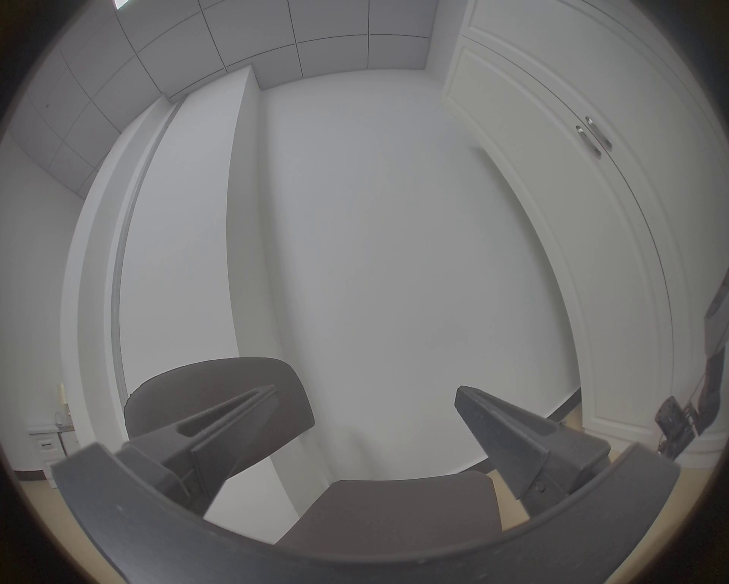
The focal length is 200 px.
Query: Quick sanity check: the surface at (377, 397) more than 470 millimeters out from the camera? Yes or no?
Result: Yes
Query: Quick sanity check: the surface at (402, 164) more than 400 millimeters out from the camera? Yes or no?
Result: Yes
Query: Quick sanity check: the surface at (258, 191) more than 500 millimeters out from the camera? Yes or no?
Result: Yes
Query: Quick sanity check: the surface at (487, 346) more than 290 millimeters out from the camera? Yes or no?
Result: Yes
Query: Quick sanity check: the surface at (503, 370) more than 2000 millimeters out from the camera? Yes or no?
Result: No
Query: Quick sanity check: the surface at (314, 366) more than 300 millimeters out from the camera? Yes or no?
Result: Yes
